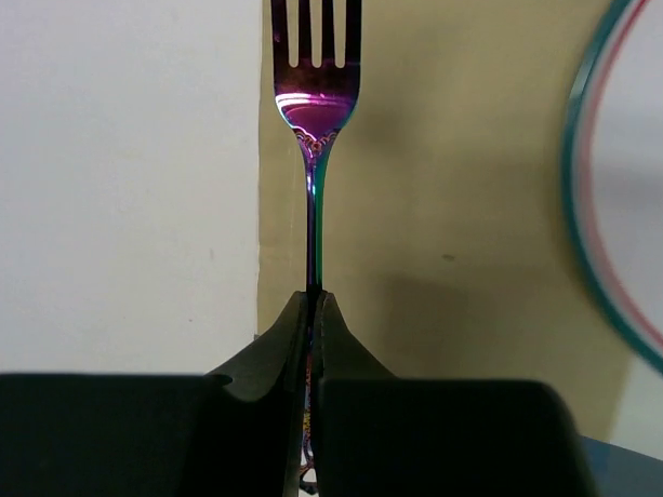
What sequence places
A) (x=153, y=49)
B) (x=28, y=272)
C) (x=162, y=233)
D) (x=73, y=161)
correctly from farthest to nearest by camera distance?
(x=28, y=272)
(x=73, y=161)
(x=162, y=233)
(x=153, y=49)

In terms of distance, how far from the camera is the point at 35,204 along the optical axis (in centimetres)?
31.9

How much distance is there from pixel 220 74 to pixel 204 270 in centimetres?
11.2

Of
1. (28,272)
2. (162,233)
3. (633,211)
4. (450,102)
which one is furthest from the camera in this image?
(28,272)

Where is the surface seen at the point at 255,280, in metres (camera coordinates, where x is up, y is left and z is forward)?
(-0.018, 0.043, 0.241)

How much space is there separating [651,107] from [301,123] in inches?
4.83

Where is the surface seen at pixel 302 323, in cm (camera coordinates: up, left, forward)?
(-2.0, 0.8, 11.2)

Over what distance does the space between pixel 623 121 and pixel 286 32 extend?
0.401 feet

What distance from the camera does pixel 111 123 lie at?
0.264 metres

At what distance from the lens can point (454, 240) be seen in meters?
0.187

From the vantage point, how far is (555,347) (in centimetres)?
17.8

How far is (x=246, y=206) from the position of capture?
0.233m

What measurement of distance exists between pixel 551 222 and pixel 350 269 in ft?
0.303

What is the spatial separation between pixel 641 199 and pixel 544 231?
0.034 m

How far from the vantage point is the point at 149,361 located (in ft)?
0.983

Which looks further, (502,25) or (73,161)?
(73,161)

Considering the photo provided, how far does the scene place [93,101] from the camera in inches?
10.47

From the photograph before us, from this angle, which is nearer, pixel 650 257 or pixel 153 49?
pixel 650 257

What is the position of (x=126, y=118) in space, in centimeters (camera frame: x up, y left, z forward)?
(7.9, 12.5, 25.7)

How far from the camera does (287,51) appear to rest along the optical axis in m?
0.126

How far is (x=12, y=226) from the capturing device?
33.8cm

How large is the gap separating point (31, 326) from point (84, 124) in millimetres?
196

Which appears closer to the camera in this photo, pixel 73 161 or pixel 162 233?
pixel 162 233
